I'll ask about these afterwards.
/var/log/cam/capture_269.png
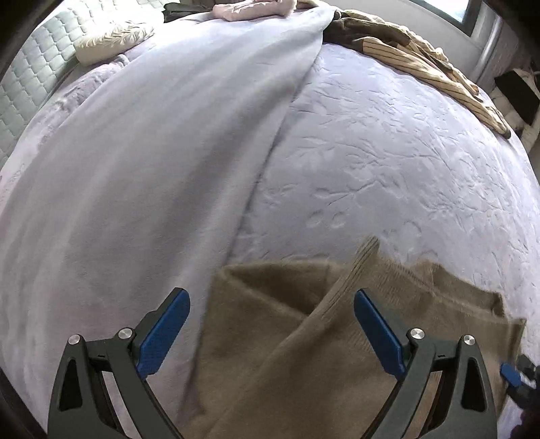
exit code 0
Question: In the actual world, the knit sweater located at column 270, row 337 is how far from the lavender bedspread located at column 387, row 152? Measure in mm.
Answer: 219mm.

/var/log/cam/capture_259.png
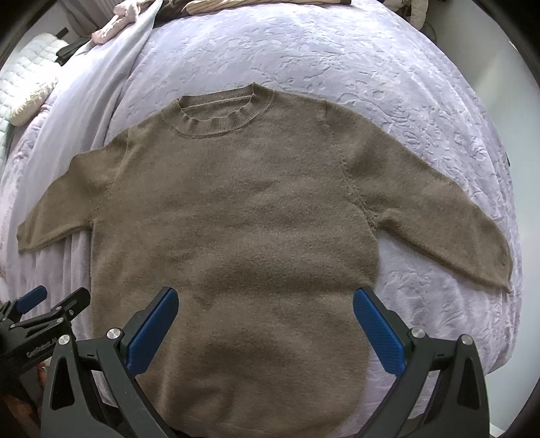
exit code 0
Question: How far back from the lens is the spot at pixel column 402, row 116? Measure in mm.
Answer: 237mm.

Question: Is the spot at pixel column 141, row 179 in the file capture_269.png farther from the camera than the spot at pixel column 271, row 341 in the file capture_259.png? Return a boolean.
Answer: False

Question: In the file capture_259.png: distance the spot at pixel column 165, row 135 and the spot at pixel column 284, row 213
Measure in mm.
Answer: 216mm.

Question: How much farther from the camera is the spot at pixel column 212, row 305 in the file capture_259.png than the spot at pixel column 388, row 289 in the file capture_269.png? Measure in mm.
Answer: 79mm.

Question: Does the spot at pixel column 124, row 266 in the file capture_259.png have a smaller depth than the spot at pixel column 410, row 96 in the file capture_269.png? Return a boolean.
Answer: True

